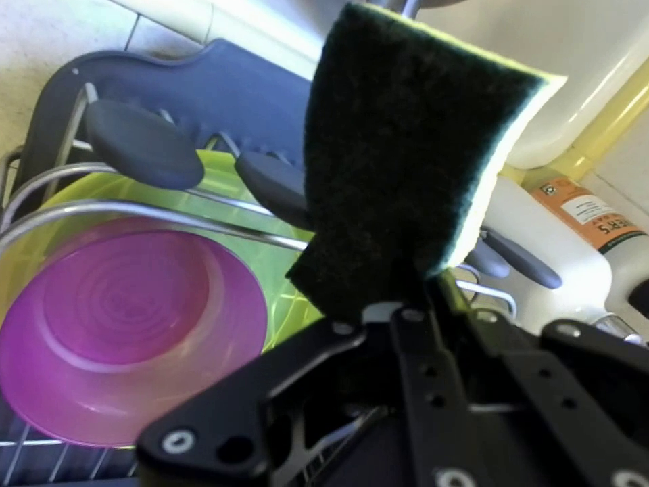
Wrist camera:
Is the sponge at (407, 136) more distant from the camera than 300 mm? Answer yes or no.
No.
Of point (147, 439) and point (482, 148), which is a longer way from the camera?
point (482, 148)
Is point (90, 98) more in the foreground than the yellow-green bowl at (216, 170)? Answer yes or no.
Yes.
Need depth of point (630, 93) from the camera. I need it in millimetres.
442
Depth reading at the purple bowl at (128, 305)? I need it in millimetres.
276
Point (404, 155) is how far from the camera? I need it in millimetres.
140
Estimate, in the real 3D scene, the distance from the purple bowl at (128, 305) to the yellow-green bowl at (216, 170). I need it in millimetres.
93
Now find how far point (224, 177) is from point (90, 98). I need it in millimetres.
71
